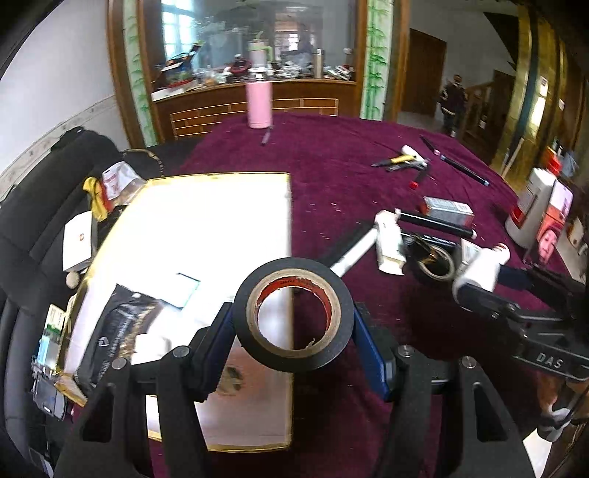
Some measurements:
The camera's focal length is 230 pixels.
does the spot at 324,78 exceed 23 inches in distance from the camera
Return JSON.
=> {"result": true}
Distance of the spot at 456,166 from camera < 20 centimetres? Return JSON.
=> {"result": false}
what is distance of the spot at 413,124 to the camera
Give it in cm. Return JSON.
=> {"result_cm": 307.1}
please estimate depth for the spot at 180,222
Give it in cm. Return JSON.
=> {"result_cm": 25.2}
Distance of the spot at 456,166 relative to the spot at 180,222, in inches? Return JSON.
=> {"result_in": 25.0}
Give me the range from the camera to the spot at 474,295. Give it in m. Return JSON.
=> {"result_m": 0.123}
